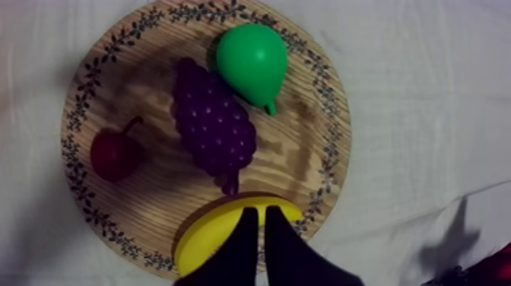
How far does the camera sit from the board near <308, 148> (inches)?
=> About 13.0 in.
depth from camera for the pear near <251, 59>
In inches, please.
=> Roughly 9.7 in.
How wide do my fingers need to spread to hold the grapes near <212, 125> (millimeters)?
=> I'd put it at 65 mm.
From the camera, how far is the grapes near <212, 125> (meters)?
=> That's 0.259 m.
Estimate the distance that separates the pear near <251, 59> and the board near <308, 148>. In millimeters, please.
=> Around 131 mm, point to point.
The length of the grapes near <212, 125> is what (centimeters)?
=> Roughly 11.1 cm at its longest.
